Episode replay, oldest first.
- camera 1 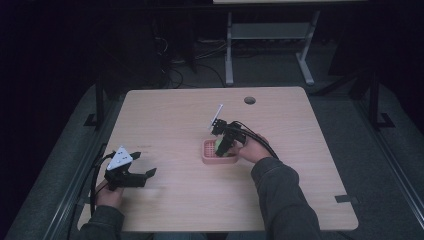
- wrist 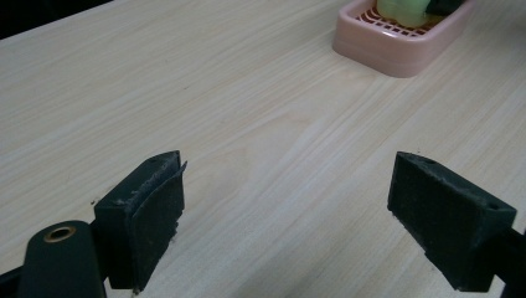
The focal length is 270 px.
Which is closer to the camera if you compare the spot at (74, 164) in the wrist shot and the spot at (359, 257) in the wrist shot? The spot at (359, 257) in the wrist shot
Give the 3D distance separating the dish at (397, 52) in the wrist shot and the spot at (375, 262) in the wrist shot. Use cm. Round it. 17 cm
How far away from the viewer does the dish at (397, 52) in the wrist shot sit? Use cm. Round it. 22 cm
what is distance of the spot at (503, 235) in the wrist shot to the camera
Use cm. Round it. 6 cm
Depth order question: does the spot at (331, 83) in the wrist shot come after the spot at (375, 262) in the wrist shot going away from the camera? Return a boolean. True
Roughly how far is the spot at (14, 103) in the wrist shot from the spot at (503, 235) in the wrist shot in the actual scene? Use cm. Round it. 35 cm
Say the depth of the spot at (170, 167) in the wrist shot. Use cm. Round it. 9 cm
